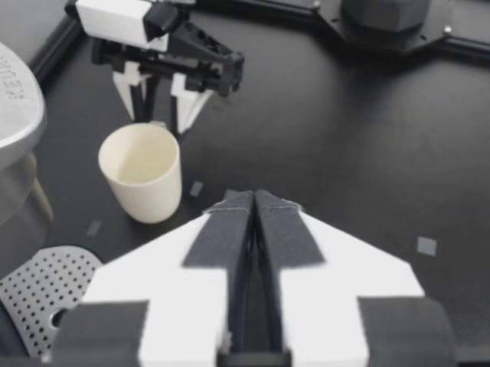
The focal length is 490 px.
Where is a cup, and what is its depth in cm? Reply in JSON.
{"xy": [140, 154], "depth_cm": 50.6}
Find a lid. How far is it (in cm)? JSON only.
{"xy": [23, 110], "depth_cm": 22.7}
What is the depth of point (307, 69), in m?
0.632
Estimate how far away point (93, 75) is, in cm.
62.2
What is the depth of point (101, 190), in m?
0.527
